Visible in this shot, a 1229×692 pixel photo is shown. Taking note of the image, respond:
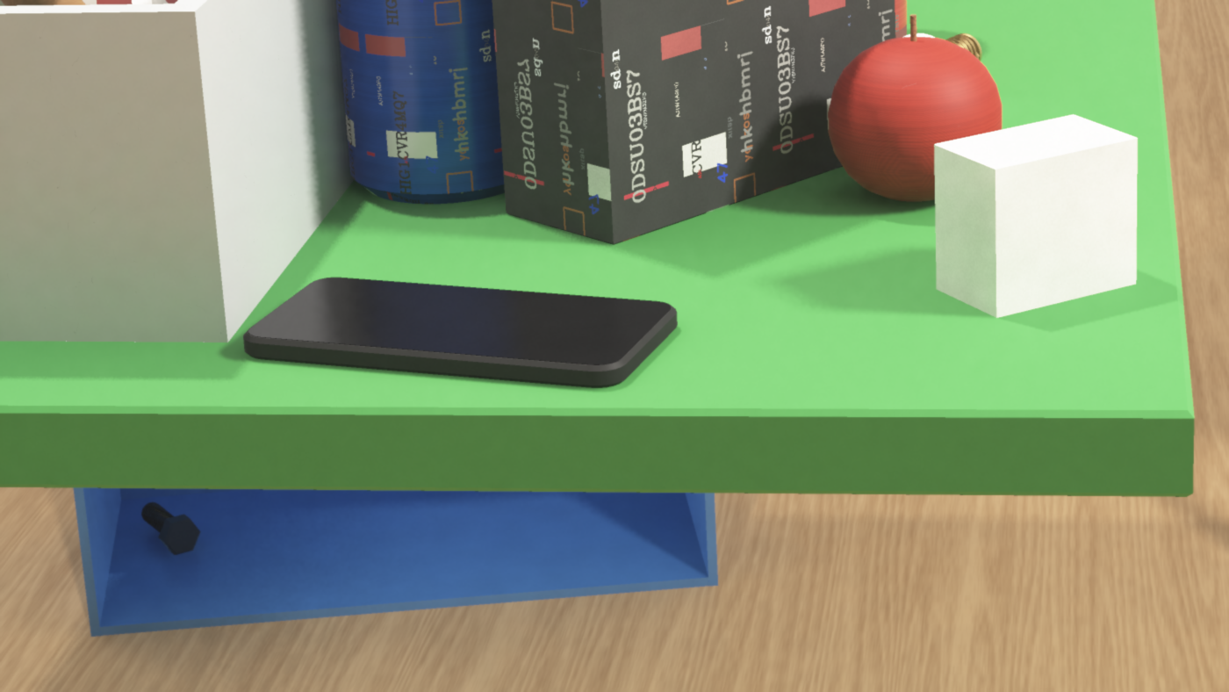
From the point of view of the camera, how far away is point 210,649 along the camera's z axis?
2586 mm

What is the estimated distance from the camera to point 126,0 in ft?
4.079

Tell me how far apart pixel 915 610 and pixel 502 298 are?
153.8 cm

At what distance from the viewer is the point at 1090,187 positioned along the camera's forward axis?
42.47 inches

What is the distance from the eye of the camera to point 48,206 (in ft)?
3.556

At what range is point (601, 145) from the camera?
116.0 centimetres

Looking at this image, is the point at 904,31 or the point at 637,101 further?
the point at 904,31

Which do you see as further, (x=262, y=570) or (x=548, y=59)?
(x=262, y=570)

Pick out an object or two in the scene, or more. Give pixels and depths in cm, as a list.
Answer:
- block (1036, 214): 107.0 cm

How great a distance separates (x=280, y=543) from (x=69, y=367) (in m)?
1.704

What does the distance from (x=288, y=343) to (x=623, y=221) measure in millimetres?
164

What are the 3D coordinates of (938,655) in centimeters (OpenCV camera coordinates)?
(26.3, 25.1, 250.6)

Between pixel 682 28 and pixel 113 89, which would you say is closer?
pixel 113 89

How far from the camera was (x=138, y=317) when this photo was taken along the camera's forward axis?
3.587 feet

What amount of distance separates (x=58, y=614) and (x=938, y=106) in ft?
5.408

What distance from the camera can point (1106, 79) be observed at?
4.443 ft

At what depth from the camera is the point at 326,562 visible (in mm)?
2722

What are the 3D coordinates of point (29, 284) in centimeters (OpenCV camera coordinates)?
(-20.7, -2.2, 109.5)
